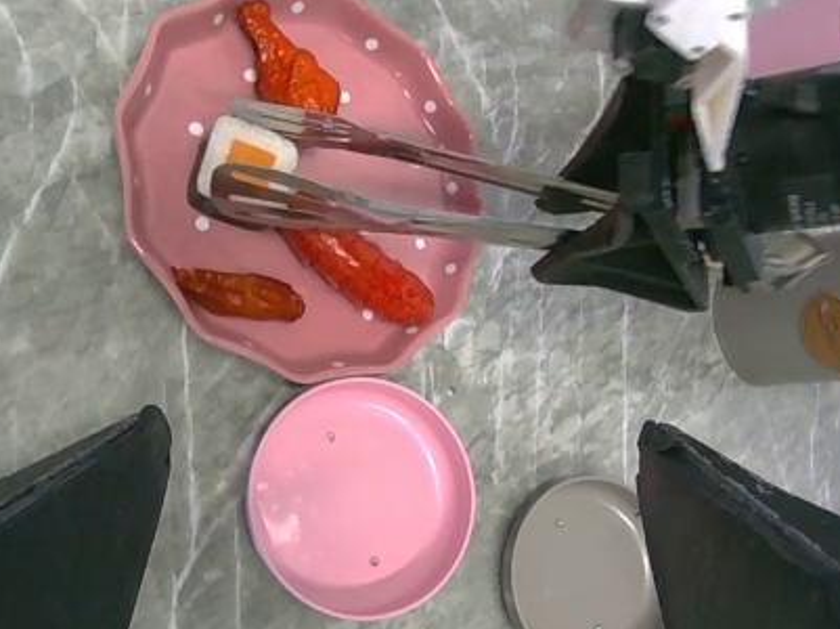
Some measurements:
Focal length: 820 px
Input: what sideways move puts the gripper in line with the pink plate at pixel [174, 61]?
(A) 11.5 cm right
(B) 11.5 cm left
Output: B
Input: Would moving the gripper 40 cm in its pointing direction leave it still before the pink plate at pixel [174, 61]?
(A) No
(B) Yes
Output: A
